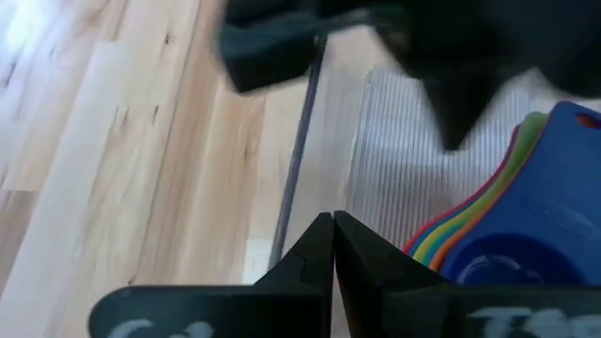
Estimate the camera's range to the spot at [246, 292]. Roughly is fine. 0.03 meters
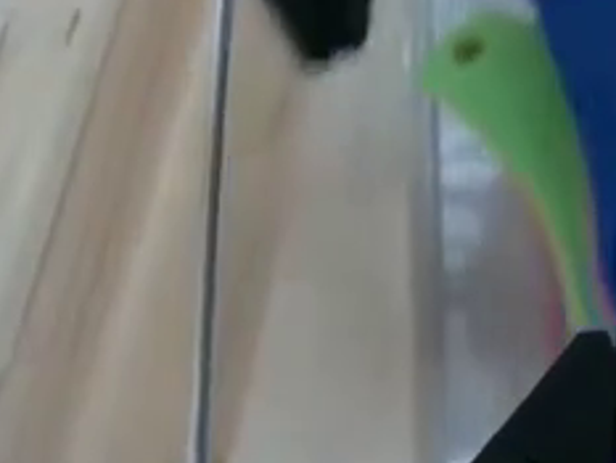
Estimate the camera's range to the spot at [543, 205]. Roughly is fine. 0.18 meters
